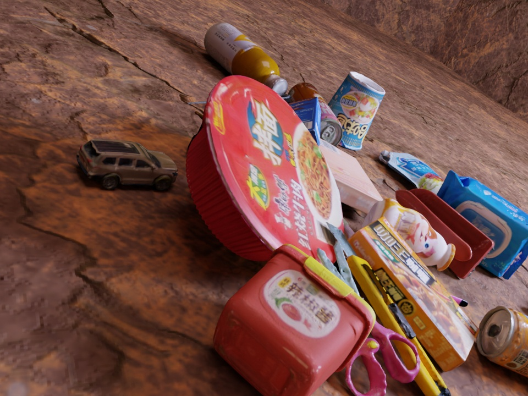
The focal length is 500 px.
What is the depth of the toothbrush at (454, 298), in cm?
55.3
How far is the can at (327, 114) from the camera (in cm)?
82.7
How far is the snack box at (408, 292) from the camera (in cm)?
50.1
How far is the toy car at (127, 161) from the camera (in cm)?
46.9
